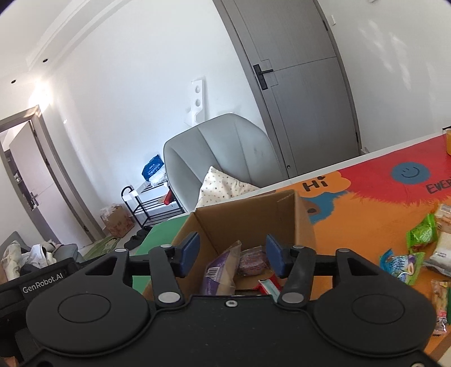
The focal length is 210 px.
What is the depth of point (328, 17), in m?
1.176
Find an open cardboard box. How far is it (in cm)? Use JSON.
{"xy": [248, 214], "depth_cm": 27.5}
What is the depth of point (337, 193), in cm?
36.6
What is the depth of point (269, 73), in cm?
154.4
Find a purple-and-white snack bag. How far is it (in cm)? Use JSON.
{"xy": [222, 271], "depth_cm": 23.5}
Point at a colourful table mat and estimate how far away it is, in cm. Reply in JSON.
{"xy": [352, 220], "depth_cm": 29.0}
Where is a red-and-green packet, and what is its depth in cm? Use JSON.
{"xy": [267, 285], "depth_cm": 22.1}
